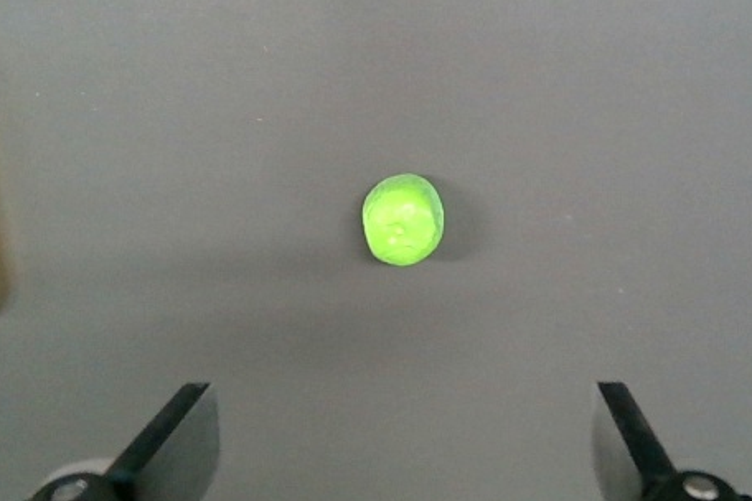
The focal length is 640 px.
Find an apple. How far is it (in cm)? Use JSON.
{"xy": [401, 218], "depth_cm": 51.7}
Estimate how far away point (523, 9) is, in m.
0.55
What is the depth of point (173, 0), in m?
0.56
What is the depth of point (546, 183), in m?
0.58
